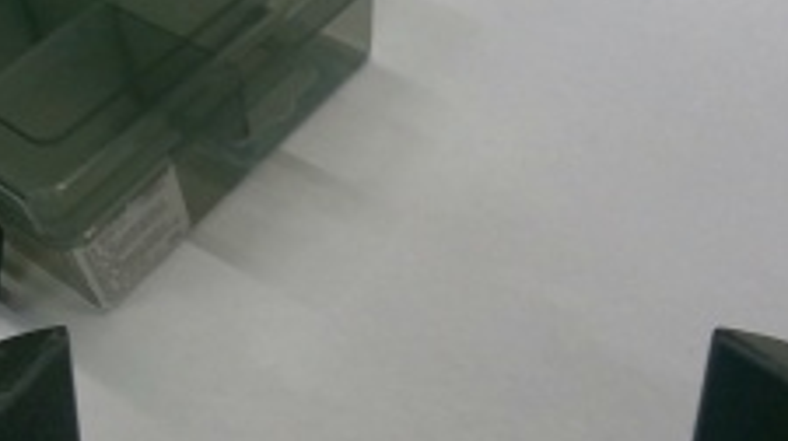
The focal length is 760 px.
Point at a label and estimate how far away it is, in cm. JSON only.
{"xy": [127, 246], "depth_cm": 20.0}
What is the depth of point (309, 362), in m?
0.199
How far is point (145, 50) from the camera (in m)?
0.197
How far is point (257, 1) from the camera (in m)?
0.202
